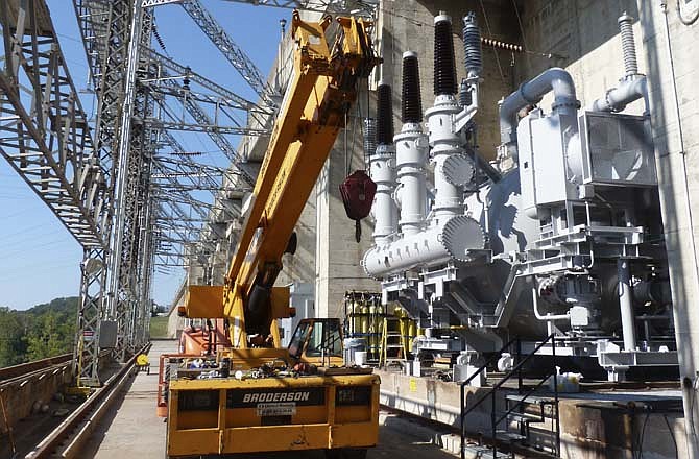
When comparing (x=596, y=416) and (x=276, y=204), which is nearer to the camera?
(x=596, y=416)

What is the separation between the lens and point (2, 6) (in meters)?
7.07

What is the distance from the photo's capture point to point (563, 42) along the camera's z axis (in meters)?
21.7

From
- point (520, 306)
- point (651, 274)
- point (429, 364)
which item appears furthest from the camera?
point (429, 364)

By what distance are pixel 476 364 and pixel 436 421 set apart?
1621 millimetres

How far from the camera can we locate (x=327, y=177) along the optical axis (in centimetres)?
2458

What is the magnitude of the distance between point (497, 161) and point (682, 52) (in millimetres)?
8404

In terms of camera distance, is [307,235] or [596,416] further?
[307,235]

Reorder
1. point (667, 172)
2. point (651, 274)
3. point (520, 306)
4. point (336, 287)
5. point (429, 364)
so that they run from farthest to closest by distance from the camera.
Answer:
1. point (336, 287)
2. point (429, 364)
3. point (520, 306)
4. point (651, 274)
5. point (667, 172)

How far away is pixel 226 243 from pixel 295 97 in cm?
4317

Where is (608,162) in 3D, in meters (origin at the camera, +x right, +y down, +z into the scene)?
(3.95, -1.02, 8.80)

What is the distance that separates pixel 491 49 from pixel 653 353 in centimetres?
1907

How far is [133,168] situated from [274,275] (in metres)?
23.6

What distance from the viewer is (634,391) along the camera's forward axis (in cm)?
1005

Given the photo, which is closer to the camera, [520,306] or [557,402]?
[557,402]

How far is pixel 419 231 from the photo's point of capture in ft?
43.3

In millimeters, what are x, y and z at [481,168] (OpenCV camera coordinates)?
(3012, -1393, 13203)

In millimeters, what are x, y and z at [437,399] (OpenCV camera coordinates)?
(1831, 3521, 12016)

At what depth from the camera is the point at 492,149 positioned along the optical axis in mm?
23875

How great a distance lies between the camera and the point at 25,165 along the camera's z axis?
11.3m

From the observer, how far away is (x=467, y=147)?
41.0 feet

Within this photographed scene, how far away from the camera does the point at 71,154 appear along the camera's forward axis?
42.1 feet

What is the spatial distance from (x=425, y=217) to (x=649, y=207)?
509 cm
